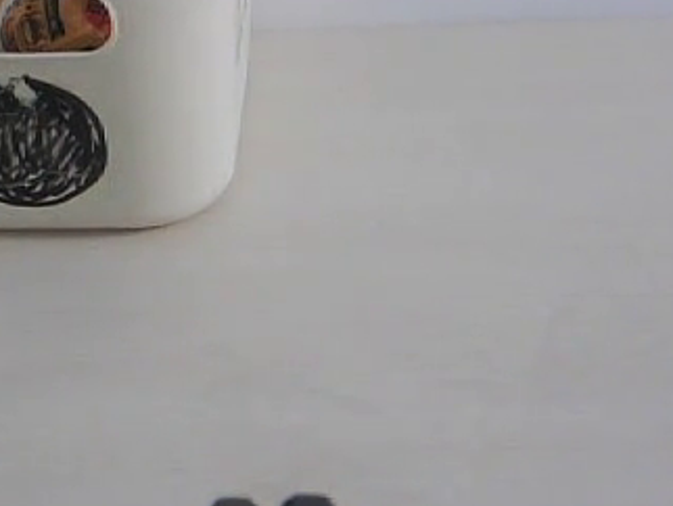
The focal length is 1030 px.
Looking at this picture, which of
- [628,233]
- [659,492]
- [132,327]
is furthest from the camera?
[628,233]

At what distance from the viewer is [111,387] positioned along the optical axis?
15.35 inches

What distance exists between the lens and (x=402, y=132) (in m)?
0.557

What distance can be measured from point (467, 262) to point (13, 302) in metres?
0.197

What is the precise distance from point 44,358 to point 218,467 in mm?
95

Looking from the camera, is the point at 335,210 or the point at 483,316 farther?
the point at 335,210

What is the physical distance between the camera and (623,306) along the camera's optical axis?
0.431m

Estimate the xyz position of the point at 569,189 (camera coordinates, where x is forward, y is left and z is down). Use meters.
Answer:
(0.507, -0.112, -0.031)

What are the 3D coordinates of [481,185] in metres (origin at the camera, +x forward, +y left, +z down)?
(0.512, -0.071, -0.033)

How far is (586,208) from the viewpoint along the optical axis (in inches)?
19.40

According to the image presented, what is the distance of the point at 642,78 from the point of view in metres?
0.605

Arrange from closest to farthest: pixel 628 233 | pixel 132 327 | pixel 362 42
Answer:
pixel 132 327 → pixel 628 233 → pixel 362 42

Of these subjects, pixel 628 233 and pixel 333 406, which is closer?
pixel 333 406

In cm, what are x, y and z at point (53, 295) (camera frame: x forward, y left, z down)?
(43.9, 12.2, 1.8)

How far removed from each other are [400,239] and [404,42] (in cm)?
22.0

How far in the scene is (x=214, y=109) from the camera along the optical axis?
1.516ft

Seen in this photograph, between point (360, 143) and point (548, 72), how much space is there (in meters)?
0.137

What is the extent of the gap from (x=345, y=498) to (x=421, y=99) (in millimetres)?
300

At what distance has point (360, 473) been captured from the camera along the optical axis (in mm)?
353

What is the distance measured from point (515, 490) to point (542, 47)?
368 mm

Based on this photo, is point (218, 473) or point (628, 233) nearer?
point (218, 473)

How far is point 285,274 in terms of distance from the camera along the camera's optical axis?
1.477ft

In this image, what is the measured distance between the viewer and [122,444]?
36.5 cm
